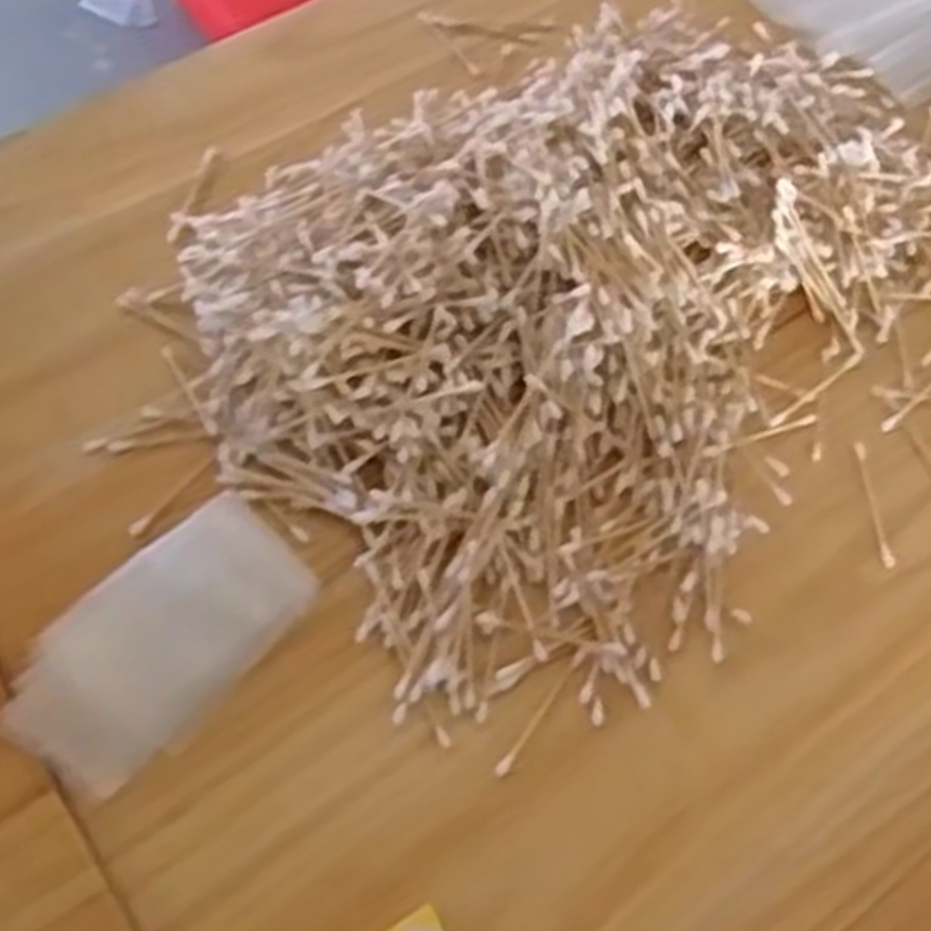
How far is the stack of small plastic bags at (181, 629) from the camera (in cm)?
62.9
